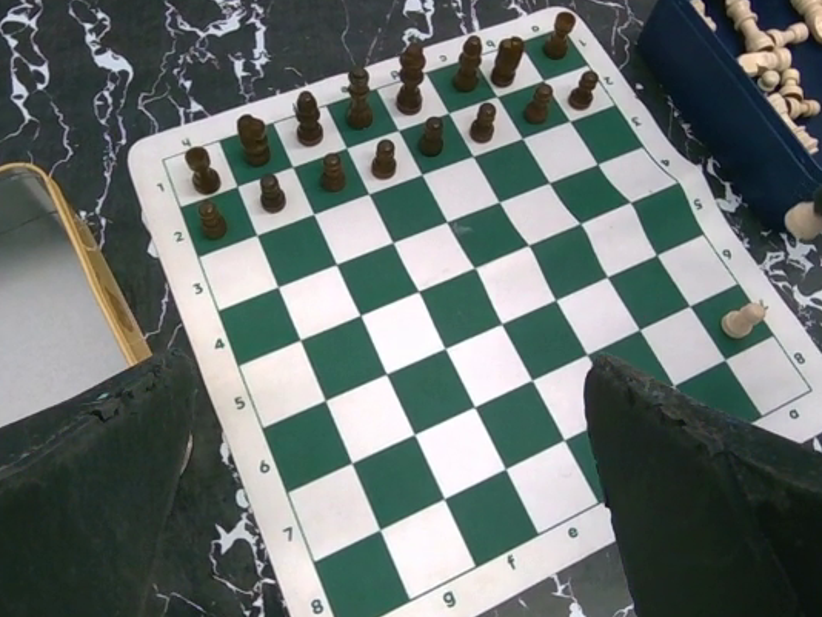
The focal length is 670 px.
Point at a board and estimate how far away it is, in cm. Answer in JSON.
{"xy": [402, 308], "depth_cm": 38.9}
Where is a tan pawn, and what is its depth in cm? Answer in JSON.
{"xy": [742, 319], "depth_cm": 38.1}
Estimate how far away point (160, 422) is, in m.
0.129
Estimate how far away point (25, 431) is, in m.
0.095
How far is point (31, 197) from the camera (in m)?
0.376
